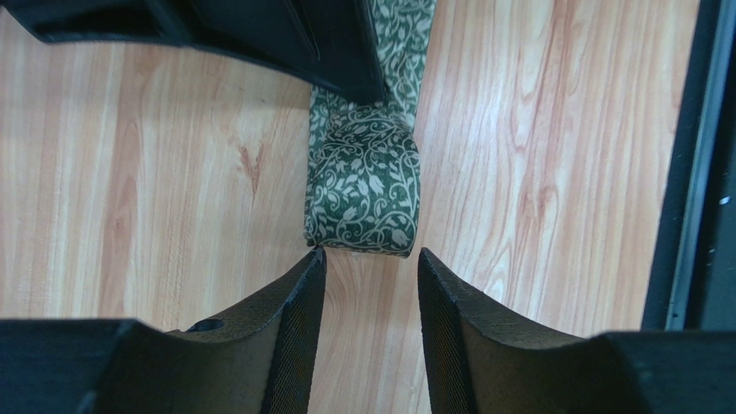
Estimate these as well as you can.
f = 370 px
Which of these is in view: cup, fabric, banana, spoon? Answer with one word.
fabric
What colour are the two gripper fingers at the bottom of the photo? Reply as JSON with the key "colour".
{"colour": "black"}
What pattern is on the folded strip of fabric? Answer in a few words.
pale leafy vines
Give me the depth of the small roll at <365, 185>. A rough figure will do.
0.13 m
